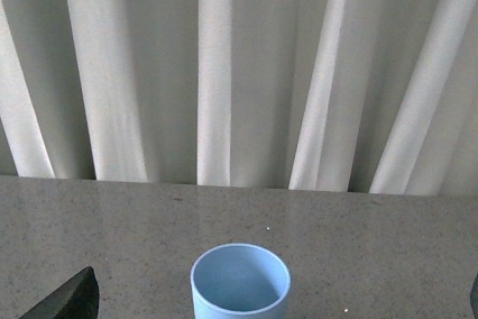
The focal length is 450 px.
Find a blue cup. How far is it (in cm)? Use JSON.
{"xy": [240, 279], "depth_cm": 39.0}
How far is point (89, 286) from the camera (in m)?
0.093
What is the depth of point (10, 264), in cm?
50.0
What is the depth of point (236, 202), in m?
0.616
